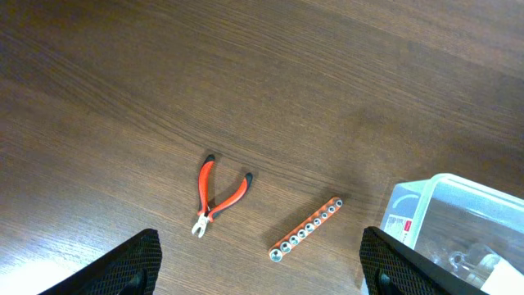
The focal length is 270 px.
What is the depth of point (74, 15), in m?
0.405
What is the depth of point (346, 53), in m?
0.402
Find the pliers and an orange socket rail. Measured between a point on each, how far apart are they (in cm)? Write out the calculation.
Pliers: at (208, 214), depth ≈ 35.9 cm
Orange socket rail: at (315, 220), depth ≈ 36.1 cm
Difference in the image plane ≈ 14.6 cm
Depth difference = 36.1 − 35.9 = 0.2 cm
Straight-line distance = √(difference in the image plane² + depth difference²) = √(14.6² + 0.2²) = 14.6 cm
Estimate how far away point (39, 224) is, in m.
0.362
